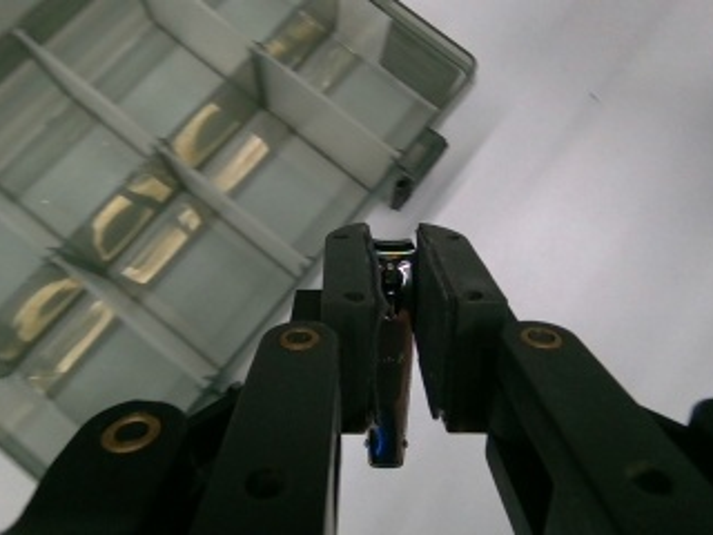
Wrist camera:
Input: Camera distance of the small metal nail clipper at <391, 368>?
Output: 9.9 centimeters.
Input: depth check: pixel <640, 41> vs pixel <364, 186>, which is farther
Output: Pixel <640, 41>.
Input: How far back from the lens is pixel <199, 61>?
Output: 21.0 centimeters.
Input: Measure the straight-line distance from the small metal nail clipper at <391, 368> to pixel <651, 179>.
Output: 18.9 centimeters.
